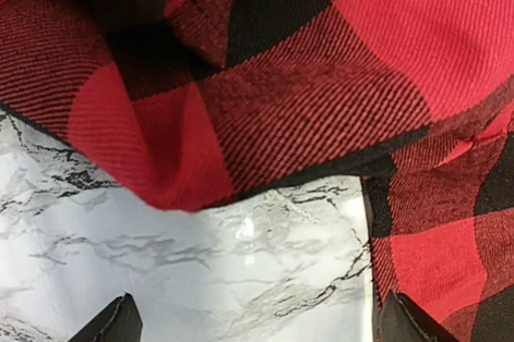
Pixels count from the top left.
Relative to where the gripper currently aims, the cloth near column 231, row 27 lies 7 mm left and 73 mm up.
Looking through the camera, the cloth near column 231, row 27 is about 82 mm away.
